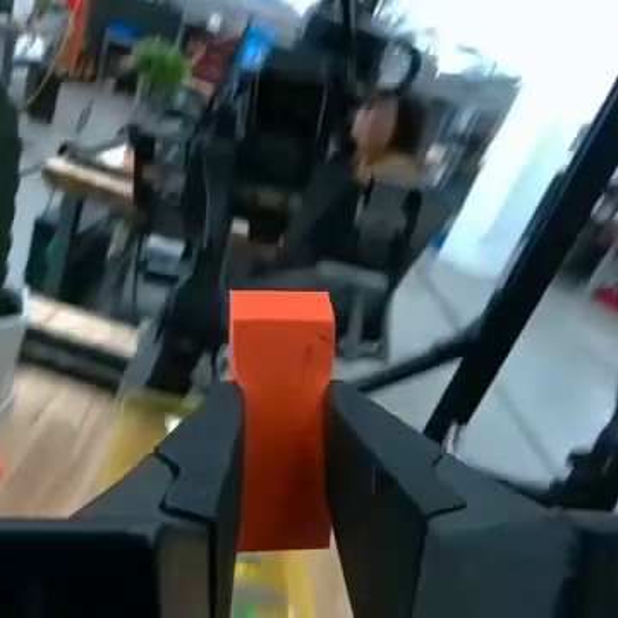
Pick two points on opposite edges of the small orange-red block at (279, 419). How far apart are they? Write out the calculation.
Physical size ≈ 4.9 cm
Edge pixels: (276, 551), (283, 291)
Size in the image = sqrt((283 - 276)^2 + (551 - 291)^2) = 260 px
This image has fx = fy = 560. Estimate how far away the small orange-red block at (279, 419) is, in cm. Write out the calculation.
Distance from the camera = focal length * physical size / size in the image = 560 * 4.9 / 260 = 10.6 cm
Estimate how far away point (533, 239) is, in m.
0.629
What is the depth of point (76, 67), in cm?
512.3
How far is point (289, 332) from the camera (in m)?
0.100
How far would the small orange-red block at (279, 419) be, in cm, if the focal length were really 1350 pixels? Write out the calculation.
Distance from the camera = focal length * physical size / size in the image = 1350 * 4.9 / 260 = 25.4 cm
